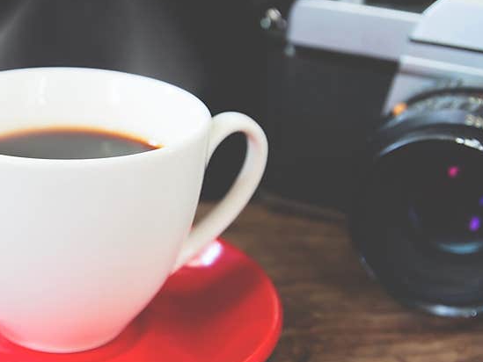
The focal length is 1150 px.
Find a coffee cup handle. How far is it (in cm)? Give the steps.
Position in the image: (238, 185)
Opposite edges: (171, 271), (251, 119)
Apparent size = √((251 - 171)² + (271 - 119)²) = 172 px
Actual size ≈ 5.9 cm
Depth = focal length × actual size / apparent size = 1150 × 5.9 / 172 = 39.4 cm
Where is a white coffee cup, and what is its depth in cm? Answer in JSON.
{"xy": [72, 207], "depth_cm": 33.9}
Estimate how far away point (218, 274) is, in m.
0.416
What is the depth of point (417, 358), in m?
0.396
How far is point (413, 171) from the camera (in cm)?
42.0
